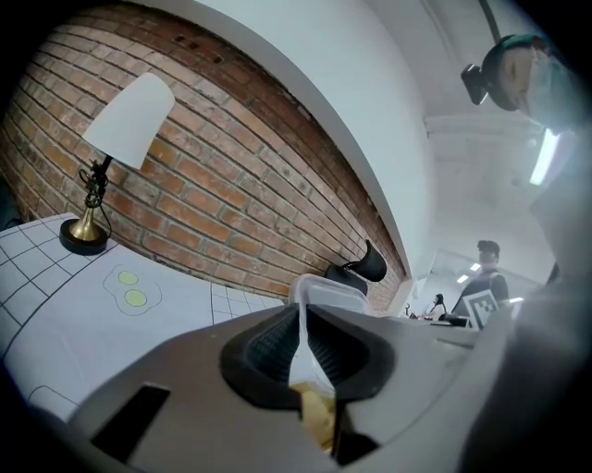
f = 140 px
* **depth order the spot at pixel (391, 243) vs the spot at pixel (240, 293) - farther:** spot at pixel (391, 243)
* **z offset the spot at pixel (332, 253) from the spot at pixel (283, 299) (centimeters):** 11
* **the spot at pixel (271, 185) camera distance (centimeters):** 46
